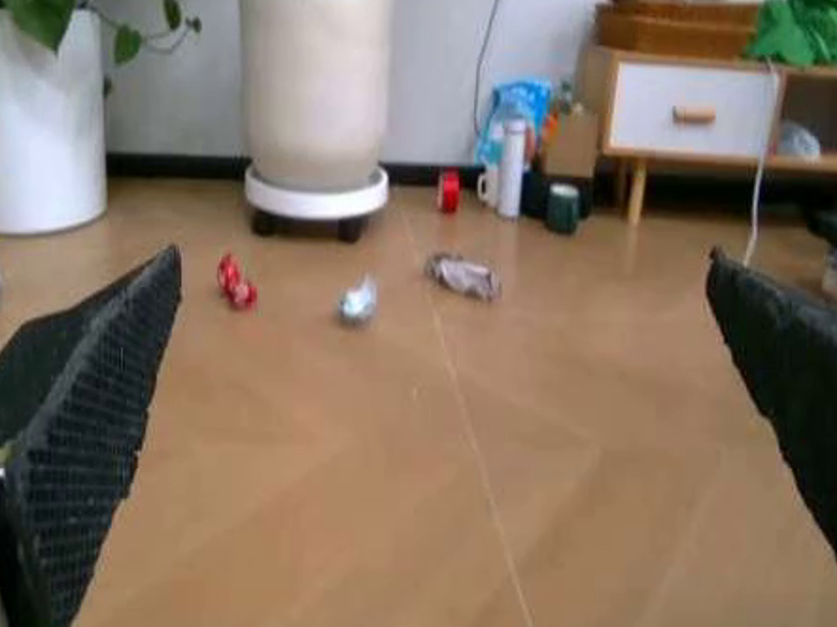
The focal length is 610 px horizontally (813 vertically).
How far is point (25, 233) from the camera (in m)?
1.522
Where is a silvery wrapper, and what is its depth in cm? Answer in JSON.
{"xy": [461, 276], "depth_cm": 135.7}
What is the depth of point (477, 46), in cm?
199.5
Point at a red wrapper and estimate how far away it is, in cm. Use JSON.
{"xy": [233, 280], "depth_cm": 126.0}
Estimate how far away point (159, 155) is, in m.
2.019
